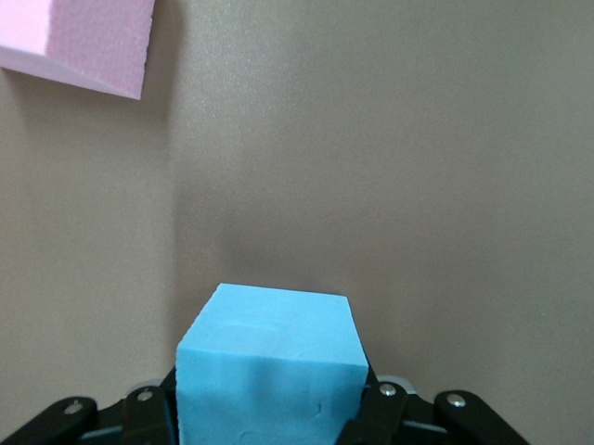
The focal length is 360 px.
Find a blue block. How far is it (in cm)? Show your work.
Position in the image: (271, 365)
Opposite edges: (176, 364), (367, 364)
Size in the image = 367 - 176 = 191 px
Physical size: about 5.9 cm
Distance = focal length * physical size / size in the image = 360 * 5.9 / 191 = 11.1 cm
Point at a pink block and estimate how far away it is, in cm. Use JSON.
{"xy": [87, 44], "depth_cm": 11.7}
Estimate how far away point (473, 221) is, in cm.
16.6
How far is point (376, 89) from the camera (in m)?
0.16
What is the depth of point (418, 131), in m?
0.16
